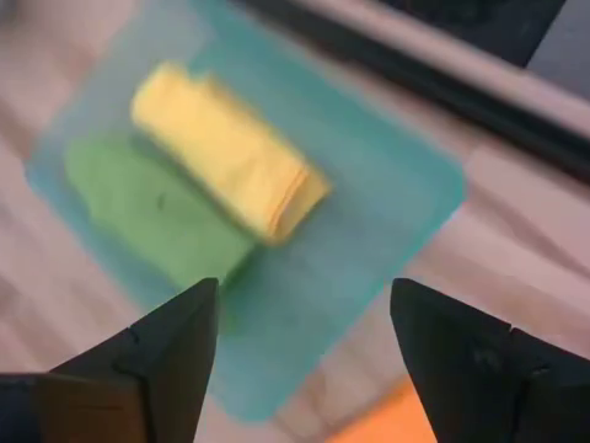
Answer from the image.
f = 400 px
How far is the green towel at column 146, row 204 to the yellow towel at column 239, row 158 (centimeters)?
approx. 7.5 cm
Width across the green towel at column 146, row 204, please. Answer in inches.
approx. 2.5 in
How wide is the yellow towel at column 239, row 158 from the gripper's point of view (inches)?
approx. 2.3 in
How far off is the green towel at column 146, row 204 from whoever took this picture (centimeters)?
approx. 28.3 cm
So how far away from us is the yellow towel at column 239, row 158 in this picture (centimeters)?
approx. 26.6 cm
